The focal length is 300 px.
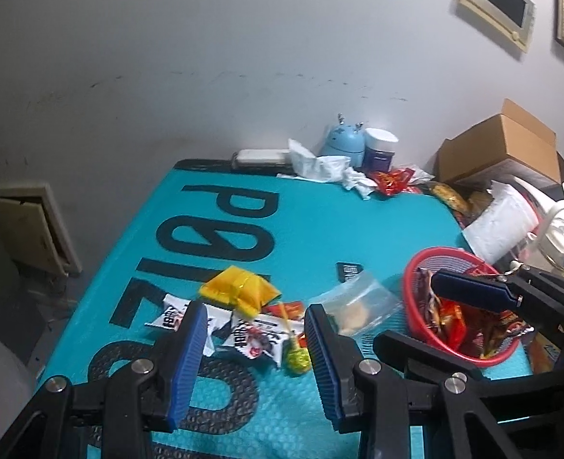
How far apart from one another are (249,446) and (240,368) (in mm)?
82

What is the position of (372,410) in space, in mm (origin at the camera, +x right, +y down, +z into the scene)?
(24, 45, 62)

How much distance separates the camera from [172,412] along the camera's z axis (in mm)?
62

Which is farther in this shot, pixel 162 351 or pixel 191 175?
pixel 191 175

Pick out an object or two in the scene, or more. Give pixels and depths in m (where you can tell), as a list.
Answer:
- teal-covered bench (301,226): 0.459 m
- open cardboard box (503,149)

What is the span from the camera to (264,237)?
0.43 meters

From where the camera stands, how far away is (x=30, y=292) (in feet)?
3.12

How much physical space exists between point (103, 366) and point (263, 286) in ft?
0.64

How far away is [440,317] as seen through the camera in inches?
11.42

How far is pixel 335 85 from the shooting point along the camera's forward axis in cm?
55.5

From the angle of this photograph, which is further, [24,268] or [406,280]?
[24,268]

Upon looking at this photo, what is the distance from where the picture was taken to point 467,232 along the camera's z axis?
438mm

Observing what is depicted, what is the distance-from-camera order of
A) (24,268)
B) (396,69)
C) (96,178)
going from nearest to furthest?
(396,69) → (96,178) → (24,268)

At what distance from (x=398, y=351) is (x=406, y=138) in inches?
24.20

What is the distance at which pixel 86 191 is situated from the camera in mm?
679

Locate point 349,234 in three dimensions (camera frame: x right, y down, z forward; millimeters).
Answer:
(107, 7, 457)

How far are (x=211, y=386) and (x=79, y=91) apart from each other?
679 mm

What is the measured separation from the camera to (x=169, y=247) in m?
0.39
